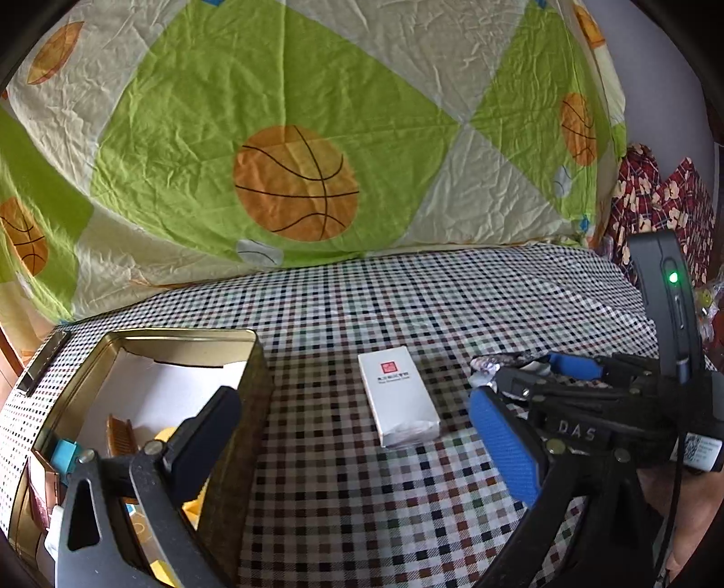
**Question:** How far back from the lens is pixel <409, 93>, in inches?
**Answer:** 10.5 inches

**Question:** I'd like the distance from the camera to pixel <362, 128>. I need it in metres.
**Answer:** 0.285 metres

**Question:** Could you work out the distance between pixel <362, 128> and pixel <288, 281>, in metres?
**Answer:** 0.227 metres

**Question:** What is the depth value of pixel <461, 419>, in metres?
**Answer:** 0.185 metres

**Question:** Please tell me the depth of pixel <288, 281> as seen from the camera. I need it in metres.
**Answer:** 0.376 metres

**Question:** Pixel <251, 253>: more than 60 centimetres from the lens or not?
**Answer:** nope

